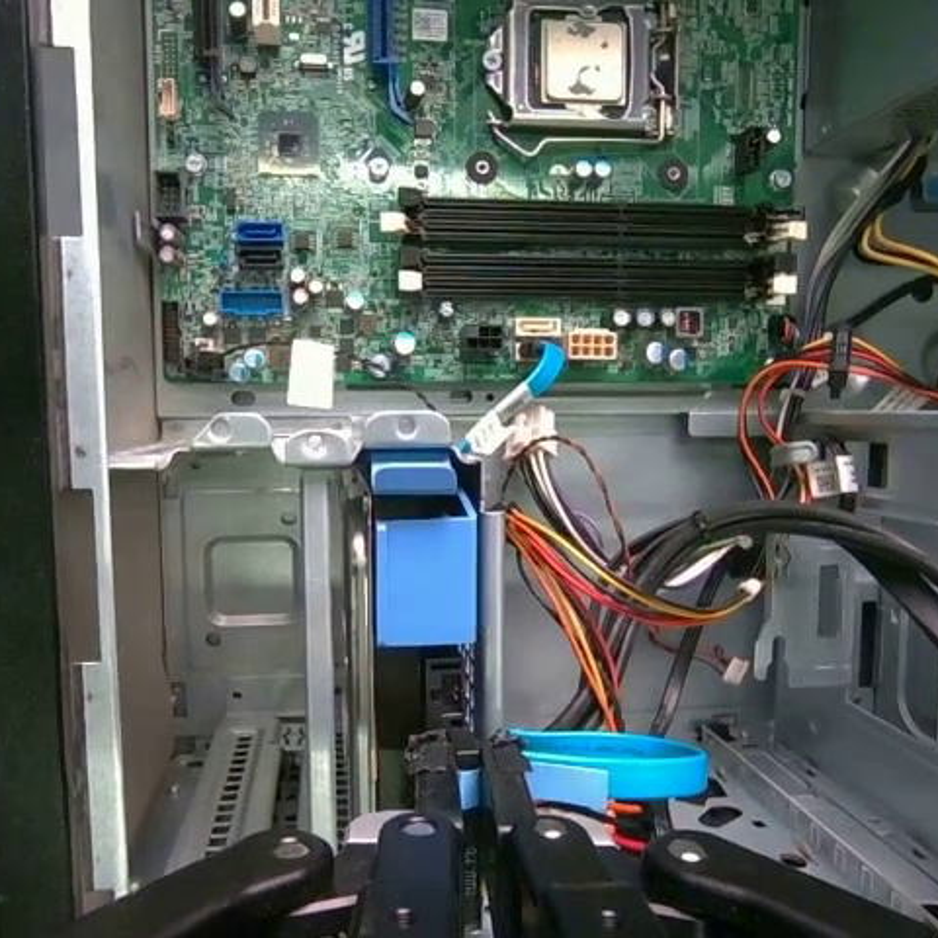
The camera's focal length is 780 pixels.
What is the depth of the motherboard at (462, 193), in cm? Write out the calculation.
Physical size: about 24.6 cm
Endpoints: (153, 193), (792, 193)
Size in pixels = 792 - 153 = 639 px
Distance = focal length * physical size / size in pixels = 780 * 24.6 / 639 = 30.0 cm
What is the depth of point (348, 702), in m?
0.167
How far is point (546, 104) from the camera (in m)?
0.289
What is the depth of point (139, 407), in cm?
26.5
